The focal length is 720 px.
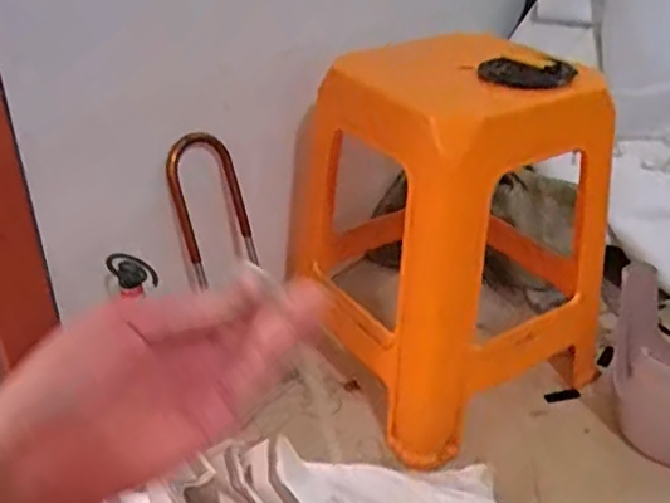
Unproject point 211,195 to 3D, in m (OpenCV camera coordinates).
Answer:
(-0.182, -0.083, 1.063)

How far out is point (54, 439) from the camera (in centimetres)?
23.3

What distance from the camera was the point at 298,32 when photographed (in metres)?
1.211

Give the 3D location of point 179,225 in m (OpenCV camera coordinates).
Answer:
(-0.237, -0.039, 1.096)

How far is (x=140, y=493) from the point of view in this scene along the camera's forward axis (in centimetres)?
59.4

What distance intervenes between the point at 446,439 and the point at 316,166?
429 millimetres

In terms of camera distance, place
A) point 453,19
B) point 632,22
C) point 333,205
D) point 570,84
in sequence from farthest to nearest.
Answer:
point 453,19
point 632,22
point 333,205
point 570,84

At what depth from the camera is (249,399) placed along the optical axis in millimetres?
270

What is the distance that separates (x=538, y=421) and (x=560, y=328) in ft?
0.482

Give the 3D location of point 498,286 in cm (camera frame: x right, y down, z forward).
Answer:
(29.3, 6.2, 129.3)

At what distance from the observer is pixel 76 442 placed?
0.236m

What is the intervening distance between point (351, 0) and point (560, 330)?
0.678m

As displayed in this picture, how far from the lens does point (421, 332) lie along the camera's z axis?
902 millimetres

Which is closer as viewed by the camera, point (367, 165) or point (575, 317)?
point (575, 317)

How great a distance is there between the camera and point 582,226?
980 mm

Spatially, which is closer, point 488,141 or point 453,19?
point 488,141

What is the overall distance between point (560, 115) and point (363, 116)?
0.935 ft

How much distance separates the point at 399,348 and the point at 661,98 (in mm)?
813

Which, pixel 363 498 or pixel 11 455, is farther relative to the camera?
pixel 363 498

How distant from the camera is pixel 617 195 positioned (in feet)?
4.165

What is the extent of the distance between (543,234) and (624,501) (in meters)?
0.459

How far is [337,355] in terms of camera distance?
1.084m

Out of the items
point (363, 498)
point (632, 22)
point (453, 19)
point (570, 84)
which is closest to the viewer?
point (363, 498)
